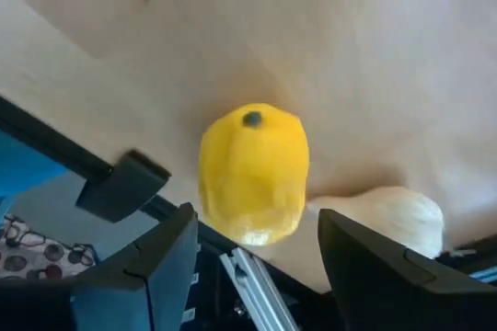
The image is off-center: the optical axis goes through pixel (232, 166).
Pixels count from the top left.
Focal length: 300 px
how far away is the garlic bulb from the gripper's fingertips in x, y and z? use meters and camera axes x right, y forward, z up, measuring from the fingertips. [0.065, 0.037, -0.004]
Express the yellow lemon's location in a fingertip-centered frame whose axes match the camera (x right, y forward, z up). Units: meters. [-0.004, -0.007, 0.017]
